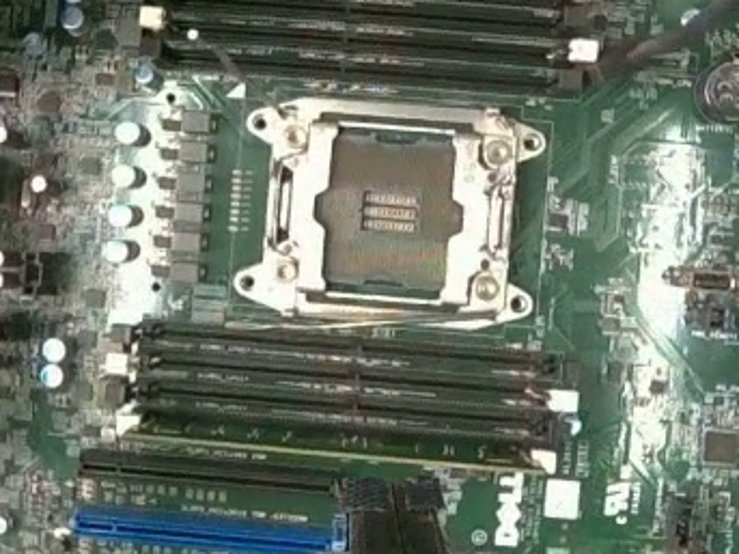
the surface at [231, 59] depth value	28.9 cm.
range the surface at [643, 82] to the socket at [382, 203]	10.0 cm.
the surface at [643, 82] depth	29.4 cm.
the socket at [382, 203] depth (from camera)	29.2 cm.
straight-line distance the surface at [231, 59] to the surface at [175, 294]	8.4 cm.
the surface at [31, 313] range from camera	29.7 cm.
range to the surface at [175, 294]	29.6 cm.
